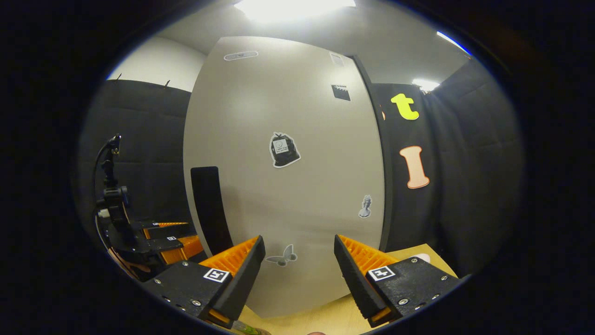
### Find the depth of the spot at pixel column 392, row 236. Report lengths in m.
0.664

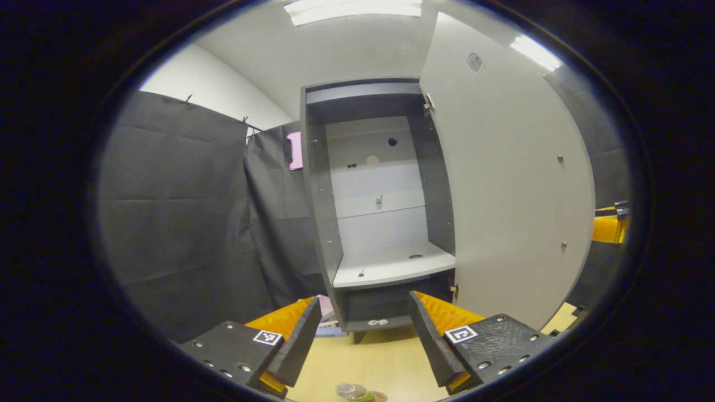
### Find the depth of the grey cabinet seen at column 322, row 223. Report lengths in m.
0.458

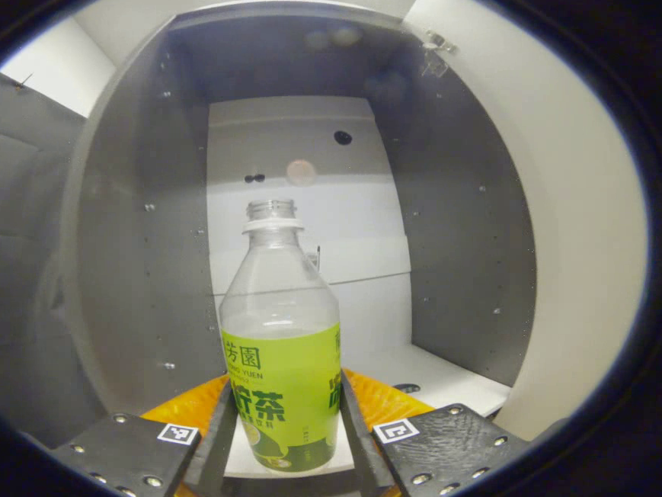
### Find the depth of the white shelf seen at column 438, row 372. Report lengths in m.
0.300

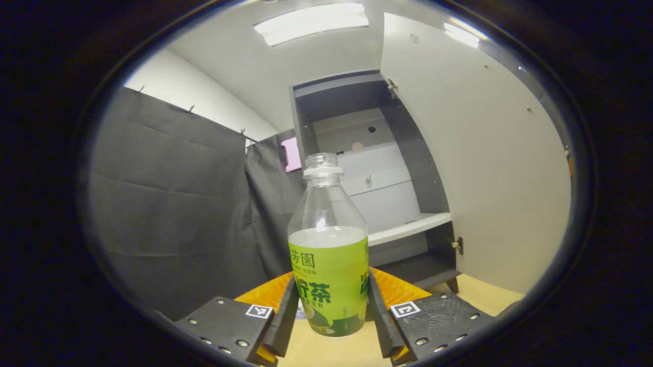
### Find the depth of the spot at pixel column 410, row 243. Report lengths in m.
0.582

